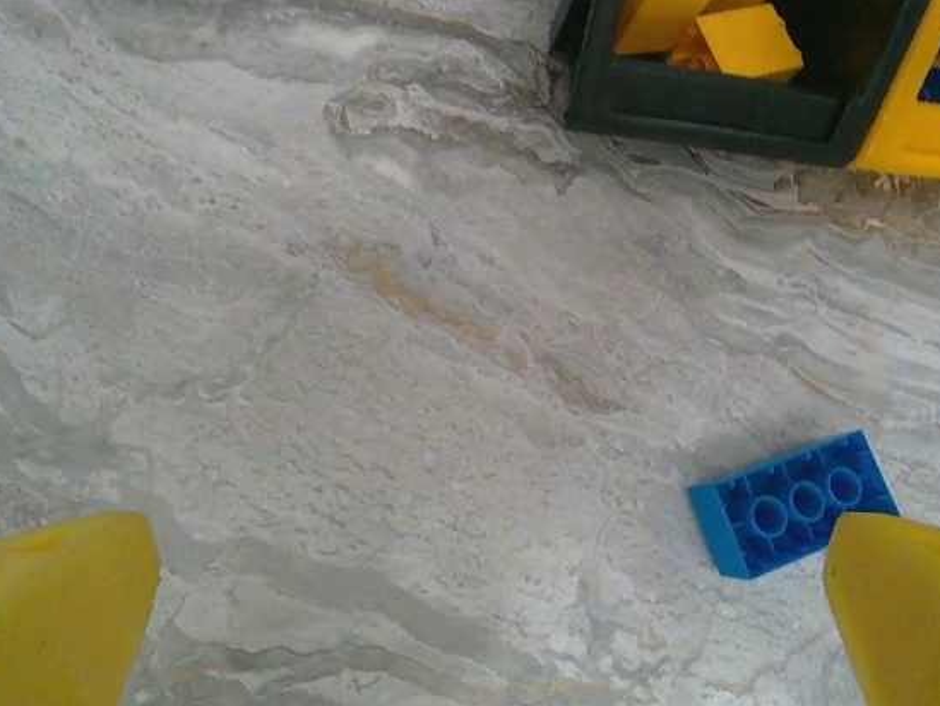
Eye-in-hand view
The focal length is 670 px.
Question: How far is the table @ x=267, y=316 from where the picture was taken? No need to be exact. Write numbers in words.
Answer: Twenty-four centimetres

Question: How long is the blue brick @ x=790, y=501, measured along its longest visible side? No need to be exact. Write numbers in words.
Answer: Seven centimetres

